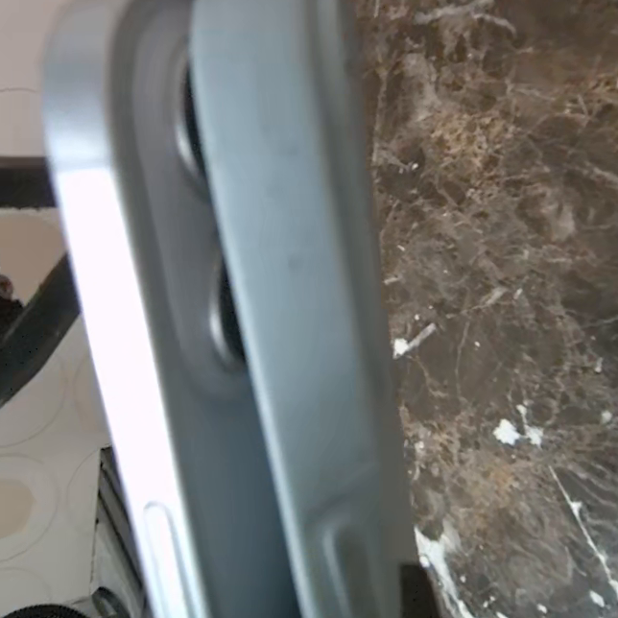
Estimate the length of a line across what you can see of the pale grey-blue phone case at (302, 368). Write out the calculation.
True span ≈ 1.3 cm
Edges: (250, 375), (391, 358)
Span in pixels = √((391 − 250)² + (375 − 358)²) = 142 px
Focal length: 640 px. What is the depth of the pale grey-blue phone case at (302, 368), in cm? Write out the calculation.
Depth = focal length × true span / span in pixels = 640 × 1.3 / 142 = 5.9 cm
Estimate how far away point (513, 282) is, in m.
0.22
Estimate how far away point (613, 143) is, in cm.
18.8
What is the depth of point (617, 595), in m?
0.18
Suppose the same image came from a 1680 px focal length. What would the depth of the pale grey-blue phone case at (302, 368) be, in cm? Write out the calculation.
Depth = focal length × true span / span in pixels = 1680 × 1.3 / 142 = 15.4 cm
